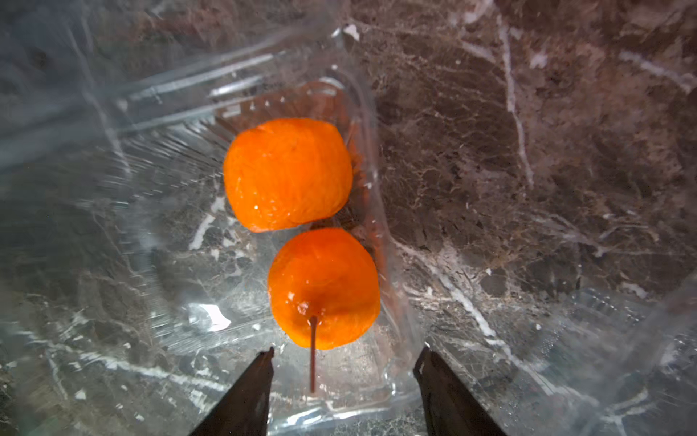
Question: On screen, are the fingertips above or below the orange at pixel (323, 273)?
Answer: In the picture, the fingertips are below the orange at pixel (323, 273).

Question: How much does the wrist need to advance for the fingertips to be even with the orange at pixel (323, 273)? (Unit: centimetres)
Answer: 2.7 cm more.

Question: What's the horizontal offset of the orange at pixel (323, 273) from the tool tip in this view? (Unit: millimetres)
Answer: 11 mm left, roughly.

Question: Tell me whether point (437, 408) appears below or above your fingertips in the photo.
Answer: In the photo, point (437, 408) is below the fingertips.

